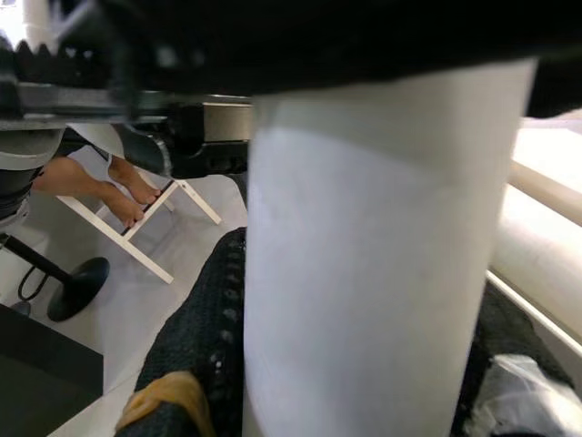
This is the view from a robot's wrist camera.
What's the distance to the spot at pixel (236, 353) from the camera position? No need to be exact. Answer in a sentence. It's about 6cm away.
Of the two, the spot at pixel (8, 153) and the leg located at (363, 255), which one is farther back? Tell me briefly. The spot at pixel (8, 153), I'd say.
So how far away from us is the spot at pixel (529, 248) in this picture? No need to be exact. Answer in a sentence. That's 18cm.
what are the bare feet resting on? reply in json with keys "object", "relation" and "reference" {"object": "bare feet", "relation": "on", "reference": "white frame"}
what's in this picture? a big white cylinder is held up close between dark gripper fingers, with someone's bare feet resting on a white frame and a grey floor in the background.
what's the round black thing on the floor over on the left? it's a round black base with a dark pole attached to it.
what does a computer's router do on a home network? passes data between devices and the internet
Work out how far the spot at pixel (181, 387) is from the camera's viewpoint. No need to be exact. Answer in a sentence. I'd say 6cm.
